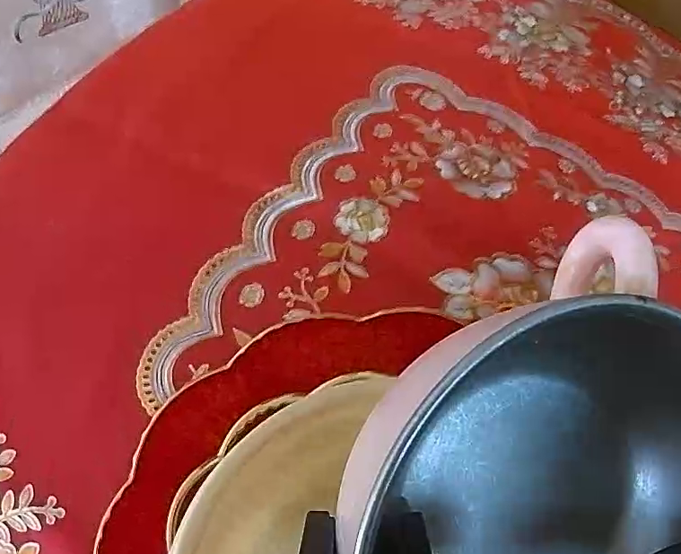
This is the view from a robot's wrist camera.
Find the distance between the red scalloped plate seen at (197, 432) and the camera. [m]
0.178m
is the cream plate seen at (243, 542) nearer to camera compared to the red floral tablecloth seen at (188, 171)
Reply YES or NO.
YES
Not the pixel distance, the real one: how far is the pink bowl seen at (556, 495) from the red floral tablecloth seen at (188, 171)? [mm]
244mm
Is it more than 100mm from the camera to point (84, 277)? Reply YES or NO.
YES
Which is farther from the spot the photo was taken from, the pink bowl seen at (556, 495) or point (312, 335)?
Point (312, 335)
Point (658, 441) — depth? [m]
0.122m
